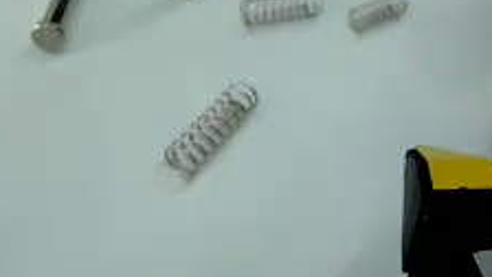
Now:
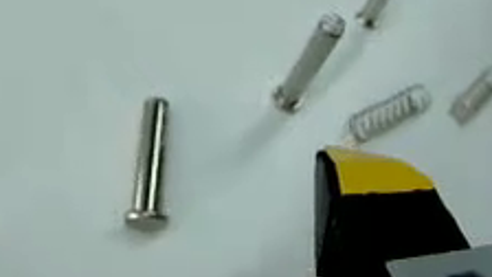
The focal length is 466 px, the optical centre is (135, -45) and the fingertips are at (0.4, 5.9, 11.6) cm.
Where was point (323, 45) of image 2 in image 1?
out of view
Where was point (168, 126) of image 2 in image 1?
out of view
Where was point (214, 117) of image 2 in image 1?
out of view
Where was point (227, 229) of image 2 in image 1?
[115, 64]
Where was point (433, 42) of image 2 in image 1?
out of view
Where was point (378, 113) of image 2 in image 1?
[270, 4]
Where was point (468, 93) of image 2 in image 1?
[366, 9]
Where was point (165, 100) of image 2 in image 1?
out of view
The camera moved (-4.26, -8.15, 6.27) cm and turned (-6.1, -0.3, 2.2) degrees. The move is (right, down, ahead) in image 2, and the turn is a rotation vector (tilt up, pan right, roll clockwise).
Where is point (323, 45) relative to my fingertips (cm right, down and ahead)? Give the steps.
In image 1: out of view, so can't triangulate
Depth by eye ≈ 17.8 cm
Right of the camera ≈ 7.7 cm
Down from the camera ≈ 3.7 cm
From the fingertips = (right, down, depth) - fingertips = (7.7, 3.7, 17.8) - (0.4, 5.9, 11.6) = (7.3, -2.2, 6.2) cm
Between the fingers? no
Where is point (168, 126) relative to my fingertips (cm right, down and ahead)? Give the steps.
In image 1: out of view, so can't triangulate
Depth by eye ≈ 19.7 cm
Right of the camera ≈ 1.5 cm
Down from the camera ≈ 7.6 cm
From the fingertips = (right, down, depth) - fingertips = (1.5, 7.6, 19.7) - (0.4, 5.9, 11.6) = (1.1, 1.7, 8.1) cm
Between the fingers? no
